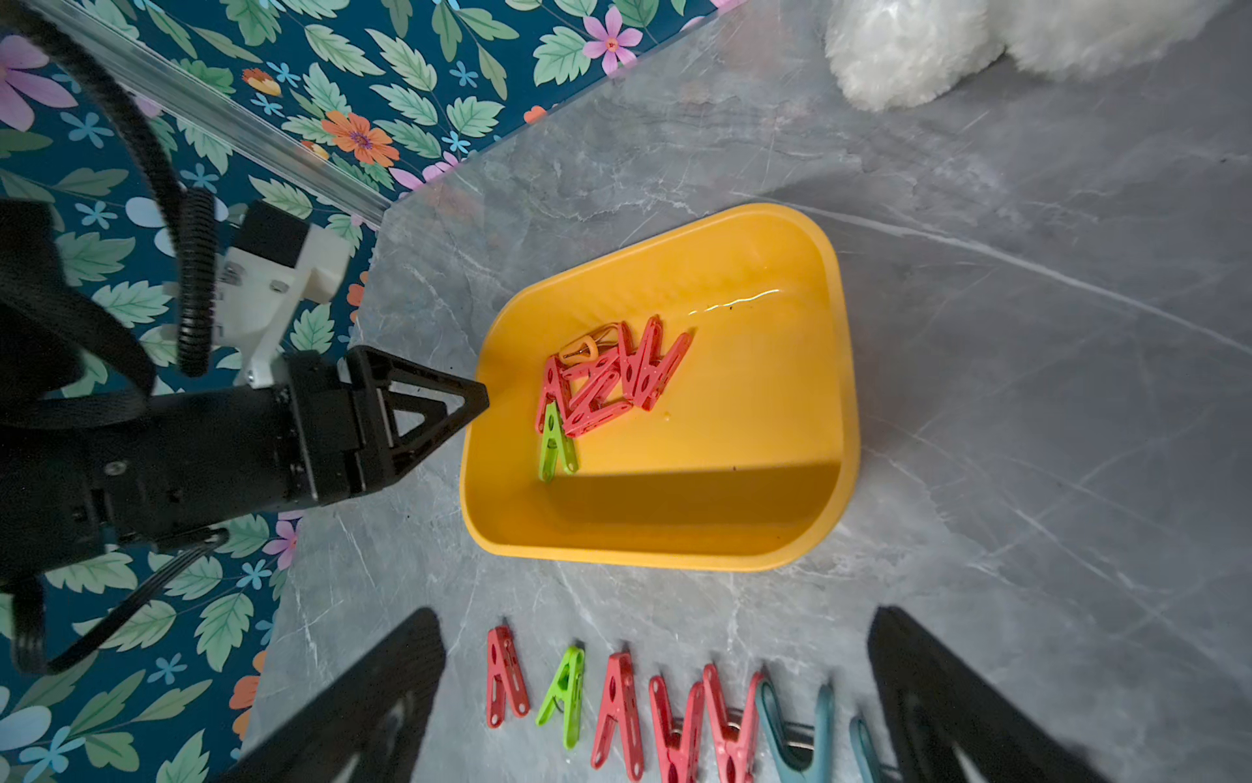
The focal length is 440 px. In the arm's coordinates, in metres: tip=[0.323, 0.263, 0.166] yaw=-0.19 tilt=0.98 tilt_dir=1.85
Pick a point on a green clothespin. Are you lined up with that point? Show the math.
Green clothespin: at (567, 683)
Going straight down, the gripper lands at: (822, 596)
Gap right in the picture ≈ -0.163 m
Gap up in the picture ≈ -0.055 m
Picture right, in the arm's axes = (cos(yaw), sin(yaw)) = (cos(-0.19), sin(-0.19)) = (0.982, -0.189)
Picture up, in the arm's axes = (-sin(yaw), cos(yaw)) = (0.189, 0.982)
Move = gap right × picture right + gap up × picture up = -0.163 × (0.982, -0.189) + (-0.055) × (0.189, 0.982) = (-0.170, -0.023) m
New position = tip + move = (0.323, 0.263) + (-0.170, -0.023) = (0.153, 0.240) m
Distance to move = √((-0.170)² + (-0.023)²) = 0.172 m
Lined up (within 0.02 m)? 0.172 ≥ 0.02, so no
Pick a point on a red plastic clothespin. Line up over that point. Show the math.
Red plastic clothespin: at (732, 740)
Going straight down, the gripper lands at: (822, 596)
Gap right in the picture ≈ -0.048 m
Gap up in the picture ≈ -0.062 m
Picture right, in the arm's axes = (cos(yaw), sin(yaw)) = (cos(-0.19), sin(-0.19)) = (0.982, -0.189)
Picture up, in the arm's axes = (-sin(yaw), cos(yaw)) = (0.189, 0.982)
Move = gap right × picture right + gap up × picture up = -0.048 × (0.982, -0.189) + (-0.062) × (0.189, 0.982) = (-0.059, -0.052) m
New position = tip + move = (0.323, 0.263) + (-0.059, -0.052) = (0.264, 0.211) m
Distance to move = √((-0.059)² + (-0.052)²) = 0.079 m
Already lined up (within 0.02 m)? 0.079 ≥ 0.02, so no
